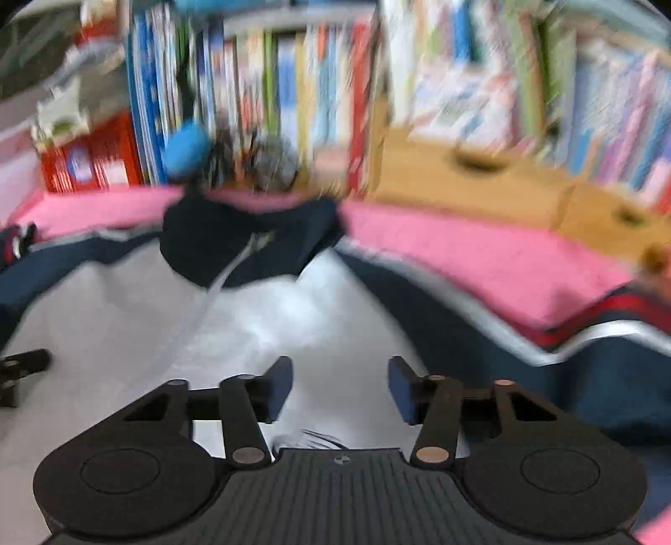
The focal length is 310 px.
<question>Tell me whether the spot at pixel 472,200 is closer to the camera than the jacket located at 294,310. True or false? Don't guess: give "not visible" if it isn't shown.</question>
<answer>False</answer>
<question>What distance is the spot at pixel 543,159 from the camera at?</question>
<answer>Roughly 31.7 centimetres</answer>
